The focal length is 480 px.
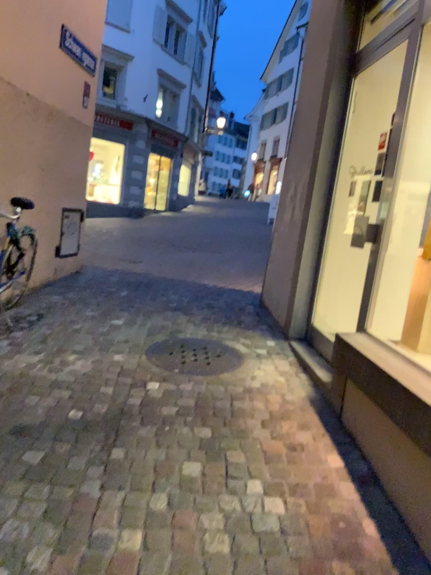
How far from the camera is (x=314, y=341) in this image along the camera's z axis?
153 inches

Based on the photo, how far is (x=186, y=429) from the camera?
8.24 ft

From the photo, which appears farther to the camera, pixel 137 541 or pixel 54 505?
pixel 54 505

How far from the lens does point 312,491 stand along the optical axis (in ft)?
6.77

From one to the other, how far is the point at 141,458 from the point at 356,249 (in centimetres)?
246

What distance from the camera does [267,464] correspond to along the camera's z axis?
223cm

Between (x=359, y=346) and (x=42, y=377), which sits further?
(x=42, y=377)

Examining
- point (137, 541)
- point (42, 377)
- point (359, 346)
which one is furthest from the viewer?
point (42, 377)

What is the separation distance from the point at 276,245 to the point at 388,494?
9.61ft

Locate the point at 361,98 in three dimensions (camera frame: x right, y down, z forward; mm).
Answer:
(1168, -1451, 3820)

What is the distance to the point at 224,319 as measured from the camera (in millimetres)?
4465

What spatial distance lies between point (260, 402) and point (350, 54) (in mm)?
2749

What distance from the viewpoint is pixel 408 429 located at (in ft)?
6.17

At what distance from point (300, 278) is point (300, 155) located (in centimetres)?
113

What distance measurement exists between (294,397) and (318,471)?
79 centimetres

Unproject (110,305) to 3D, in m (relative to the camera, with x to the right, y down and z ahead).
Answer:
(-0.98, 0.23, 4.48)

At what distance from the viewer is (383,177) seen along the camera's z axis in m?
2.82

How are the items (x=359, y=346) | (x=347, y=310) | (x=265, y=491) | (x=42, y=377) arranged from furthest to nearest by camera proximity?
(x=347, y=310), (x=42, y=377), (x=359, y=346), (x=265, y=491)

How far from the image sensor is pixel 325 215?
3838 millimetres

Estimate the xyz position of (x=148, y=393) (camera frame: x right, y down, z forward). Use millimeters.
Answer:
(-399, 671, 2881)

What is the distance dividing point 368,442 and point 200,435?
821mm

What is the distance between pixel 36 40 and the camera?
4012 millimetres

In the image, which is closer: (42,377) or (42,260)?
(42,377)
